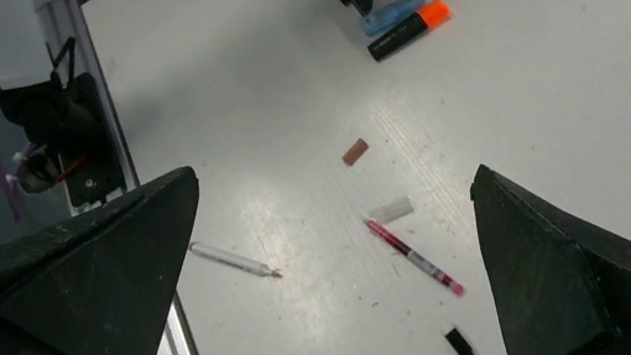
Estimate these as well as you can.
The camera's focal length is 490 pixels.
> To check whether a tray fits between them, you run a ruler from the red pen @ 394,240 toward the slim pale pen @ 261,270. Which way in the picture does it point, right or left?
left
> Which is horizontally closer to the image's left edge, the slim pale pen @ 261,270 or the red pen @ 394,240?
the slim pale pen
